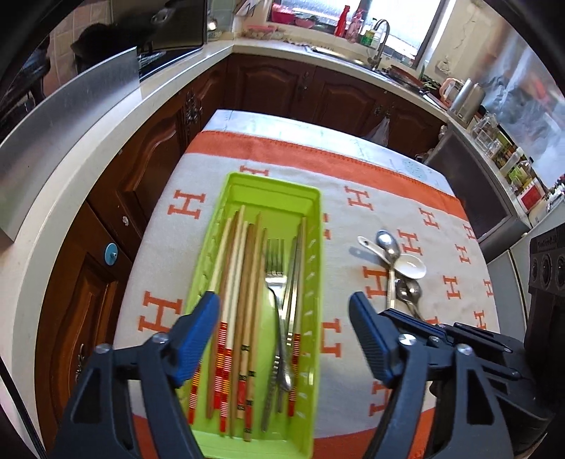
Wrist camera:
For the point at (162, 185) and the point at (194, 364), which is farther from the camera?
the point at (162, 185)

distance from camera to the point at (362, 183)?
368 mm

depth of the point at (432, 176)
485 mm

